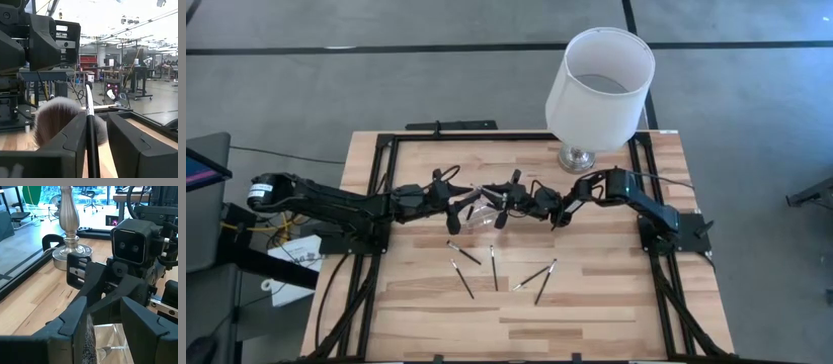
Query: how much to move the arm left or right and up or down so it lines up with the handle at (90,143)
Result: left by 0.5 cm, then down by 0.6 cm
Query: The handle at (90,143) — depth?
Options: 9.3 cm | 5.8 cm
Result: 9.3 cm
